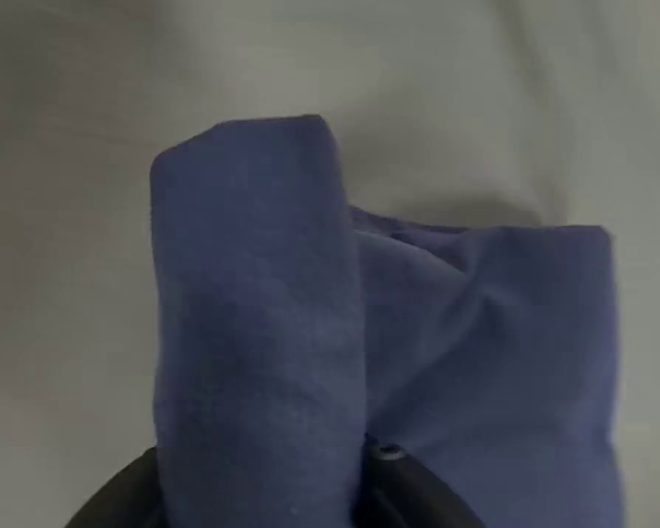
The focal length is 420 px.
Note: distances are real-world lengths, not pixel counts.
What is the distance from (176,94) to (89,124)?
36 mm

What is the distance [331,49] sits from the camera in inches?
6.87

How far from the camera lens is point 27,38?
0.438ft

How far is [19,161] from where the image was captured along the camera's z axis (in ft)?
0.414

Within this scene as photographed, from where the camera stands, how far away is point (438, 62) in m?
0.192

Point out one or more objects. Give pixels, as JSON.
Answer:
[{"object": "shirt", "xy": [252, 344]}]

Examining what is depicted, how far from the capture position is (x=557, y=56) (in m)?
0.228

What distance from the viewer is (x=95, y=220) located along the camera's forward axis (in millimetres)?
135

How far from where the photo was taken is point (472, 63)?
0.200 metres

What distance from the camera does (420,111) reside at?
0.595 ft

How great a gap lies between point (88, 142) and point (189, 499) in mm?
130

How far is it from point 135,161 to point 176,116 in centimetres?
2.4

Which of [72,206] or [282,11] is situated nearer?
[72,206]

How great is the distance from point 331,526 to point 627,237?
23.6cm

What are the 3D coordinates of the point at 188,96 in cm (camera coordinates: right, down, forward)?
(-5.4, -6.6, 15.1)

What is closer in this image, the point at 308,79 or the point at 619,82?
the point at 308,79

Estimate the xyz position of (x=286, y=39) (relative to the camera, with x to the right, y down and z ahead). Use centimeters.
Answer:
(-1.7, -10.0, 16.9)

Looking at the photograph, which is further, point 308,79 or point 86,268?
point 308,79
